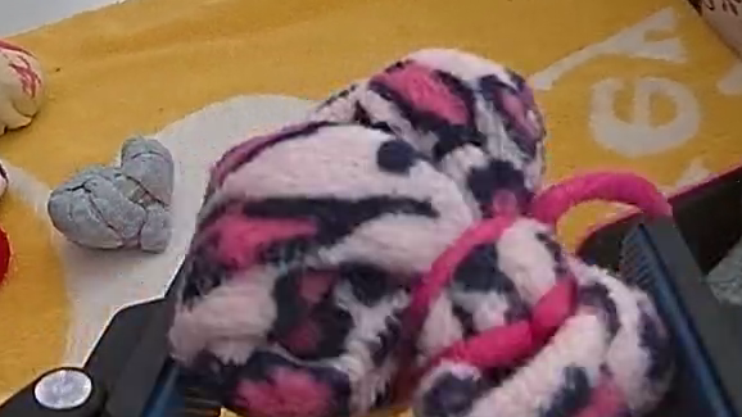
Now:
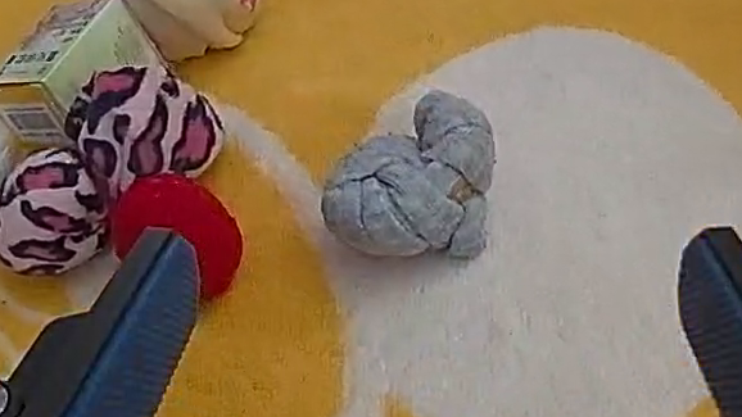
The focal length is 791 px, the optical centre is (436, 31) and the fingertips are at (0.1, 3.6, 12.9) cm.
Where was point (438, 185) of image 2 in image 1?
[122, 191]
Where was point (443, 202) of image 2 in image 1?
[125, 202]
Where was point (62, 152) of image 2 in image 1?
out of view
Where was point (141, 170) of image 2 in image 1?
out of view
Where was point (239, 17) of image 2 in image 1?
[25, 102]
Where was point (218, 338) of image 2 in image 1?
out of view
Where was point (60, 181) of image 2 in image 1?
out of view
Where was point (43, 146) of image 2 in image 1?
out of view
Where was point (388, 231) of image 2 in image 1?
[89, 223]
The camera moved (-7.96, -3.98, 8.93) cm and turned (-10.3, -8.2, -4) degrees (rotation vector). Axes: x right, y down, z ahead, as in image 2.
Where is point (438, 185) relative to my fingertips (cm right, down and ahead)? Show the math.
In image 1: (122, 191)
Lens distortion: too large to triangulate
Estimated depth ≈ 20.9 cm
Right of the camera = (x − centre x) × depth ÷ focal length = (438 − 436) × 20.9 ÷ 791 = 0.1 cm
Down from the camera = (y − centre y) × depth ÷ focal length = (185 − 31) × 20.9 ÷ 791 = 4.1 cm
Offset = (right, down, depth) − fingertips = (0.1, 4.1, 20.9) − (0.1, 3.6, 12.9) = (0.0, 0.5, 8.0) cm
Would the fingertips close on that exact spot? no
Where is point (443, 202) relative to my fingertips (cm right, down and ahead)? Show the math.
In image 1: (125, 202)
Lens distortion: too large to triangulate
Estimated depth ≈ 20.8 cm
Right of the camera = (x − centre x) × depth ÷ focal length = (443 − 436) × 20.8 ÷ 791 = 0.2 cm
Down from the camera = (y − centre y) × depth ÷ focal length = (202 − 31) × 20.8 ÷ 791 = 4.5 cm
Offset = (right, down, depth) − fingertips = (0.2, 4.5, 20.8) − (0.1, 3.6, 12.9) = (0.1, 0.9, 7.9) cm
Would the fingertips close on that exact spot? no
